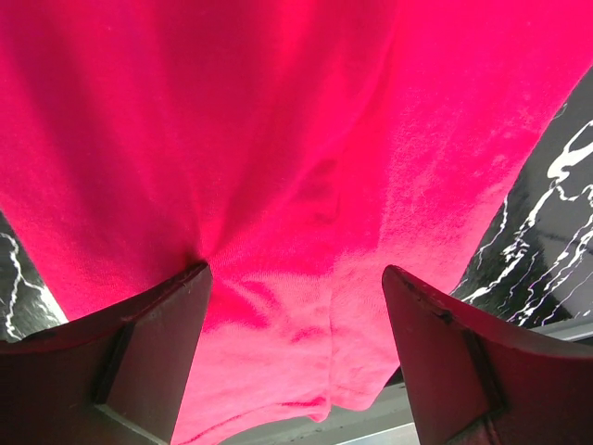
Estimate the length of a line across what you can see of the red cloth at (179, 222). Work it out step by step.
Physical span: about 18.6 cm
Edge pixels: (10, 222), (488, 222)
Span in pixels = 488 - 10 = 478 px
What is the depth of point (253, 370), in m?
0.197
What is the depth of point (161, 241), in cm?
13.1
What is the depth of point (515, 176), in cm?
15.2
